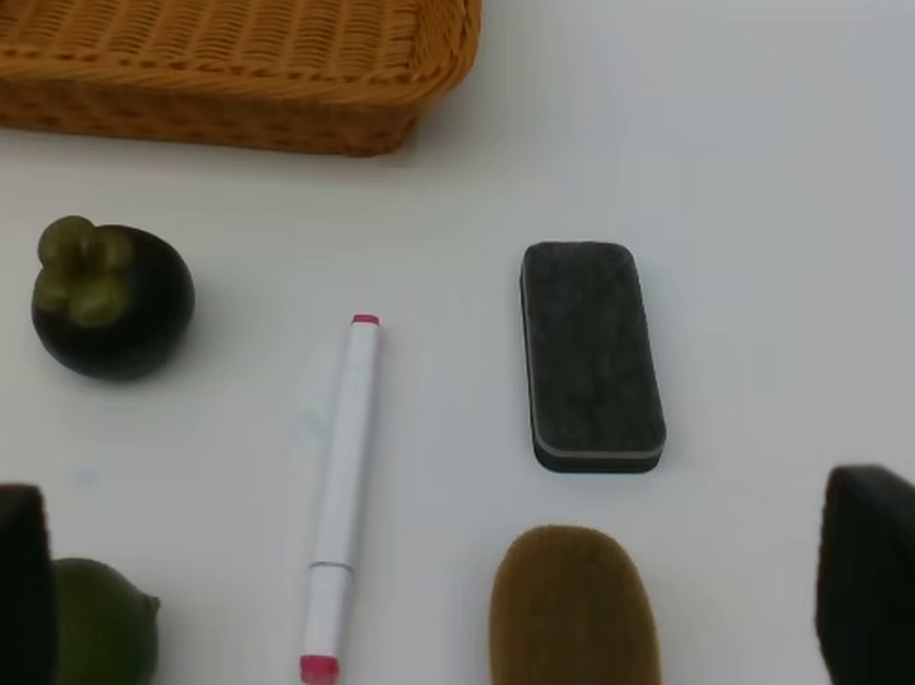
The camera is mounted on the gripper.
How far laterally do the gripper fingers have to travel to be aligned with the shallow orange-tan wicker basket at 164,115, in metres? It comes to 0.116 m to the left.
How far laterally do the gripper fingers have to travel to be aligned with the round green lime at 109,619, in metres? It comes to 0.091 m to the left.
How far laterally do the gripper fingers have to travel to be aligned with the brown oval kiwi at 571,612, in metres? It comes to 0.049 m to the right.
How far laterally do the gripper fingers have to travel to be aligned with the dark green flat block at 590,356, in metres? It comes to 0.072 m to the right.
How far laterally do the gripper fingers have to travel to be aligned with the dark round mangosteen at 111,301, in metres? It comes to 0.113 m to the left.
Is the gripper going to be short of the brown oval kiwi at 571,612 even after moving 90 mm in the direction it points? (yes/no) yes
